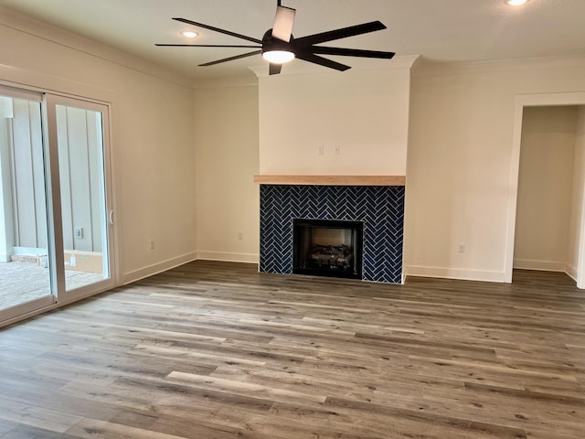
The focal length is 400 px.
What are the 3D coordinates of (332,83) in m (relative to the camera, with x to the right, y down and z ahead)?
(0.50, -1.71, 5.09)

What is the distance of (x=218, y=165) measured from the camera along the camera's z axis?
20.2 ft

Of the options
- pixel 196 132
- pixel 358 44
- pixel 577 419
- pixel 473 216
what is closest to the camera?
pixel 577 419

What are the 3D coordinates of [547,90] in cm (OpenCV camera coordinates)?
(304, -154, 480)

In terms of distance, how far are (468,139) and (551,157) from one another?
1335 mm

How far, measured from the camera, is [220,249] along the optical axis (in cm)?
630

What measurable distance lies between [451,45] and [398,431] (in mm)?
3814

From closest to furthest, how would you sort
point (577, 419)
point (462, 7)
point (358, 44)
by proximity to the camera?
point (577, 419)
point (462, 7)
point (358, 44)

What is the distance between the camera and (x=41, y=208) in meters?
3.88

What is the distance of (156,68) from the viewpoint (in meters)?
5.23

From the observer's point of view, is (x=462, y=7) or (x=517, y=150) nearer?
(x=462, y=7)

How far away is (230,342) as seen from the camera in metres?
3.22

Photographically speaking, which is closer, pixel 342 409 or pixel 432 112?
pixel 342 409

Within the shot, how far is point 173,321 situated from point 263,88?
324 centimetres

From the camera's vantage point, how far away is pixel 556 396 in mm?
2441

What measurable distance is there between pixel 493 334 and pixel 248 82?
14.6 feet

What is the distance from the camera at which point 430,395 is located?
2447mm

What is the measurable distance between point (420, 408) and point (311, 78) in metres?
4.08

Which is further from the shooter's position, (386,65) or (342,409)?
(386,65)

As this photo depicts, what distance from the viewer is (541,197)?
219 inches

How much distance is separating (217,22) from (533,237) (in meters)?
4.97

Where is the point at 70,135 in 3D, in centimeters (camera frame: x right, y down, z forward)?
(-230, -87, 418)

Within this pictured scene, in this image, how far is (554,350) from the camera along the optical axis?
10.1ft
